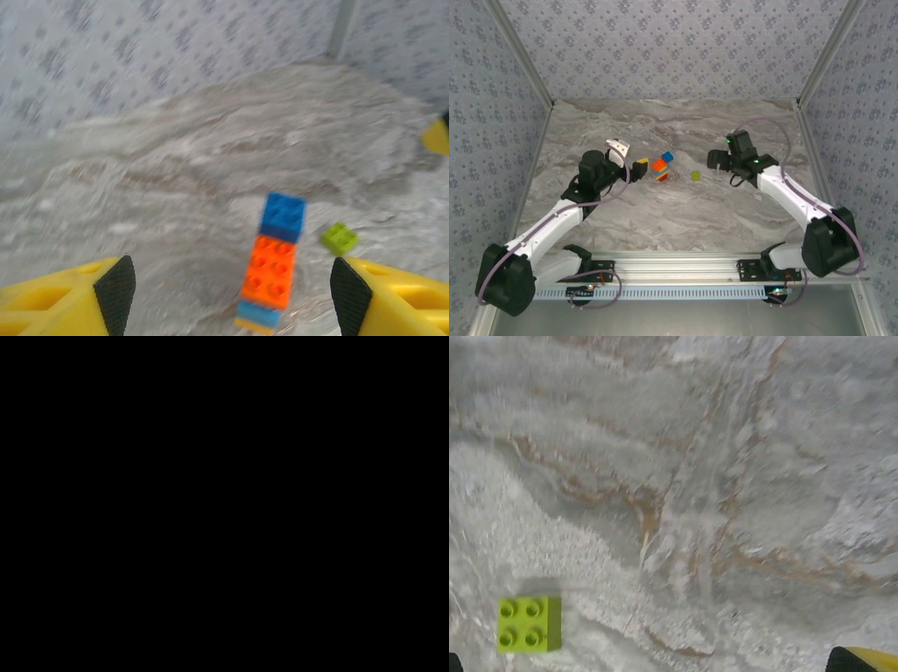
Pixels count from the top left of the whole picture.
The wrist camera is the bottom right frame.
A gripper closing on the lime green brick located at (528,623) needs an opening of about 3.6 centimetres.
The range from the camera to the lime green brick located at (528,623) is 22.1 centimetres.
